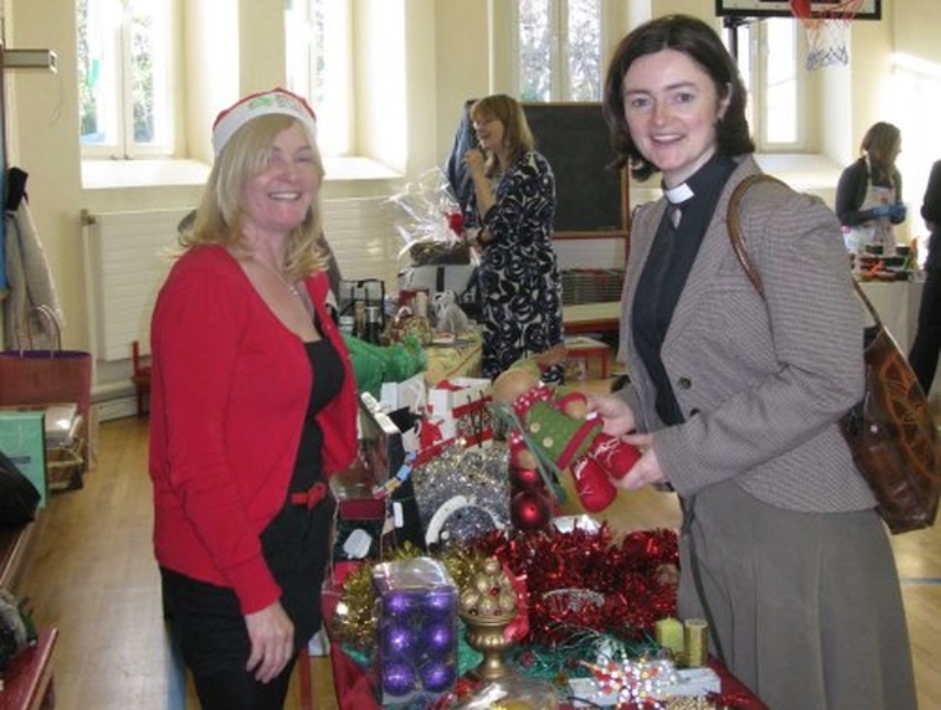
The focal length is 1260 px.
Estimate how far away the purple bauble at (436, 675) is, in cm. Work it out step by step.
Opposite edges: (421, 677), (456, 677)
Physical span ≈ 4.6 cm
Span in the image = 456 - 421 = 35 px
Distance = focal length · physical span / span in the image = 1260 · 4.6 / 35 = 165.6 cm
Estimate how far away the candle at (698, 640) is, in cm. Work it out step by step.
Opposite edges: (696, 618), (697, 667)
Physical span ≈ 6.5 cm
Span in the image = √((697 - 696)² + (667 - 618)²) = 49 px
Distance = focal length · physical span / span in the image = 1260 · 6.5 / 49 = 167.1 cm
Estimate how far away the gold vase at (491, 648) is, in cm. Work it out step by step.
Opposite edges: (488, 616), (488, 682)
Physical span ≈ 8.8 cm
Span in the image = 682 - 616 = 66 px
Distance = focal length · physical span / span in the image = 1260 · 8.8 / 66 = 168.0 cm
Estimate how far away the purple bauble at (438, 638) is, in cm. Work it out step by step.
Opposite edges: (420, 636), (456, 636)
Physical span ≈ 4.7 cm
Span in the image = 456 - 420 = 36 px
Distance = focal length · physical span / span in the image = 1260 · 4.7 / 36 = 164.5 cm
